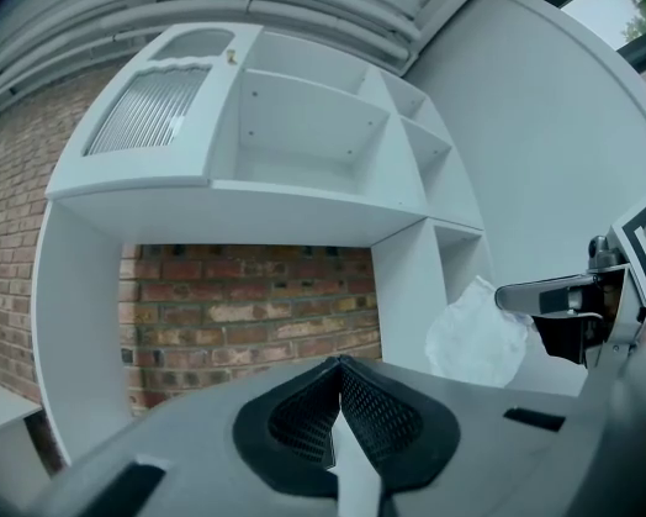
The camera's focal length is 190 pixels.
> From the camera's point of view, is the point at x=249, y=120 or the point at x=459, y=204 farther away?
The point at x=459, y=204.
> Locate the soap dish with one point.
No soap dish in this image.
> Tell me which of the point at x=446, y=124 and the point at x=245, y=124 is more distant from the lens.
The point at x=446, y=124.
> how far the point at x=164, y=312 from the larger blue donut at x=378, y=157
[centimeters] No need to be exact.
Not in view.
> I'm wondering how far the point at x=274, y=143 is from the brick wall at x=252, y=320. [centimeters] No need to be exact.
52 cm.
